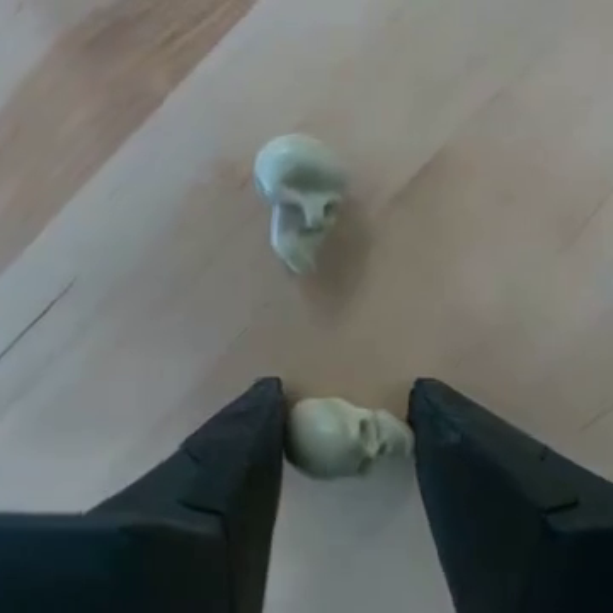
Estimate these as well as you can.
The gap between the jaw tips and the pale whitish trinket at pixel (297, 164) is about 4.8cm.
